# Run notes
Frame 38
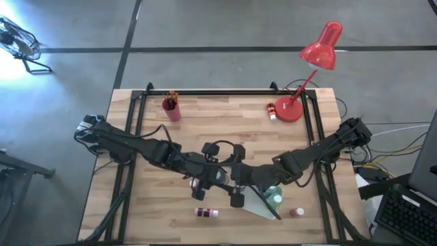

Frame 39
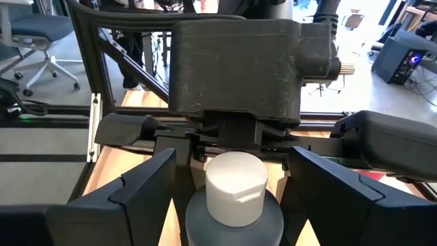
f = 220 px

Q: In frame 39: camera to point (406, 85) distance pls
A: 2.77 m
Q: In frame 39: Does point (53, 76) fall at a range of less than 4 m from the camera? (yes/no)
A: Yes
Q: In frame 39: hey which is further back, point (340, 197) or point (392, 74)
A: Point (392, 74)
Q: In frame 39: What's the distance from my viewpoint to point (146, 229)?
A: 0.07 m
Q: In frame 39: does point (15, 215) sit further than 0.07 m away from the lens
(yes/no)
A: No
